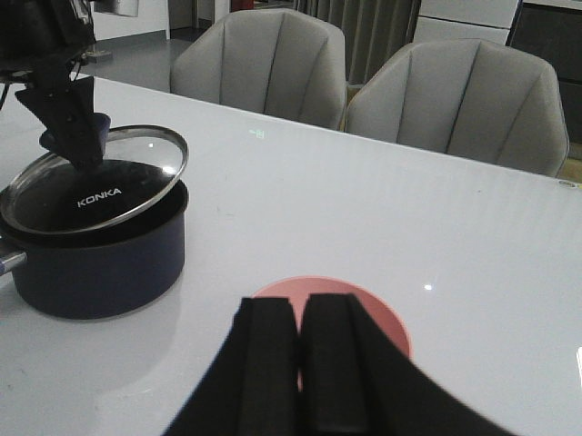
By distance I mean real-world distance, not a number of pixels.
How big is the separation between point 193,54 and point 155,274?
2.938 feet

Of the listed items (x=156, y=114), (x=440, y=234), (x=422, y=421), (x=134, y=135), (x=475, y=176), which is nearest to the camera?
(x=422, y=421)

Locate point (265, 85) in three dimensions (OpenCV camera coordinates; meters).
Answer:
(-0.081, -0.337, 1.224)

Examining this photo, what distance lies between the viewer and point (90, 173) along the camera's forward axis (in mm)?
427

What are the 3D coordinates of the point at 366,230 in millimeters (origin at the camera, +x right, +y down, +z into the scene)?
(96, 29, 587)

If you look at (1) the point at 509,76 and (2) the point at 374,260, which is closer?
(2) the point at 374,260

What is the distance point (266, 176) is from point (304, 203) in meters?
0.096

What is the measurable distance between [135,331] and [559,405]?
371 mm

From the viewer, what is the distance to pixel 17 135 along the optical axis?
2.450ft

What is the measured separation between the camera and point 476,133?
3.450ft

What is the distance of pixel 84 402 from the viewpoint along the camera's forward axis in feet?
1.114

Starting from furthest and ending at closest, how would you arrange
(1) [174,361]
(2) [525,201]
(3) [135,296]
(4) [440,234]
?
(2) [525,201], (4) [440,234], (3) [135,296], (1) [174,361]

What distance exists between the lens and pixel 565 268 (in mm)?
552

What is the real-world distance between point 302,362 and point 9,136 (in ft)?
2.670

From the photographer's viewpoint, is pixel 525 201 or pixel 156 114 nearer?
pixel 525 201

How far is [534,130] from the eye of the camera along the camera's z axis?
94.6 cm

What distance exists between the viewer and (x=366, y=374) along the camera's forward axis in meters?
0.080

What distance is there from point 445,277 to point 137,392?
1.129ft

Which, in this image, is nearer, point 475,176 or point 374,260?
point 374,260

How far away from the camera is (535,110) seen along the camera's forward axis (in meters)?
0.952

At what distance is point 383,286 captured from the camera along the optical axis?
491 mm

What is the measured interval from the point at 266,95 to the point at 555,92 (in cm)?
69.0

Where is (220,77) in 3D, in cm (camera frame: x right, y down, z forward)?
(-20.1, -35.7, 121.6)
